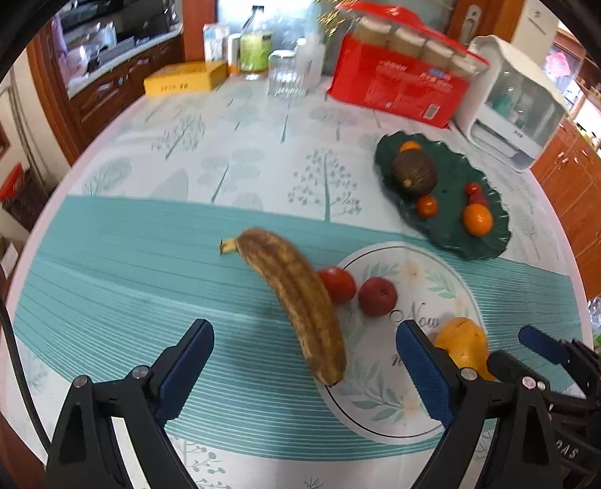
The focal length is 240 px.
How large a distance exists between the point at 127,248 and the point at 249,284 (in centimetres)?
14.4

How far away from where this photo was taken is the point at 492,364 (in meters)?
0.11

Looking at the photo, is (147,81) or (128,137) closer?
(128,137)

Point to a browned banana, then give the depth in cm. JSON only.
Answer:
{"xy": [296, 296], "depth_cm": 16.4}

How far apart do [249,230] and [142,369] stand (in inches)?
5.61

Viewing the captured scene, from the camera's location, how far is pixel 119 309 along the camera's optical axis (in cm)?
17.7

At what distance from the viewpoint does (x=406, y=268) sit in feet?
0.77

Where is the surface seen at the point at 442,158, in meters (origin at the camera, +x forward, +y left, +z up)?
(0.343, -0.241, 0.149)

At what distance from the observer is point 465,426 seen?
0.132ft

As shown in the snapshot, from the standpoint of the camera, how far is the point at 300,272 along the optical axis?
16.8 cm

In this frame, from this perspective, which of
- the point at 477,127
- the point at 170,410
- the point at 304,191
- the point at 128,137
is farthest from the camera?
the point at 477,127

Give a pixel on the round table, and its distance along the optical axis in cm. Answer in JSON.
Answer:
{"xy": [154, 241], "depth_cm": 21.9}

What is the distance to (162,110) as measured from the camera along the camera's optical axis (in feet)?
1.21

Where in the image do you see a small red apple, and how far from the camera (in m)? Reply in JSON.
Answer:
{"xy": [377, 296], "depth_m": 0.188}

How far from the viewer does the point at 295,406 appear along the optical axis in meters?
0.16

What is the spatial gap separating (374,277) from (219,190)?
0.630ft

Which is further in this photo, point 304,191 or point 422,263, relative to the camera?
point 304,191

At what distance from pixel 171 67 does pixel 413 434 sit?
0.79 metres

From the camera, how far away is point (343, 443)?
142 mm

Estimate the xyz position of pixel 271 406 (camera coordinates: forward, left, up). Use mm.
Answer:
(155, 23, -125)

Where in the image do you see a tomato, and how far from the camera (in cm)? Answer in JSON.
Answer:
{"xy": [337, 284], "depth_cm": 18.9}
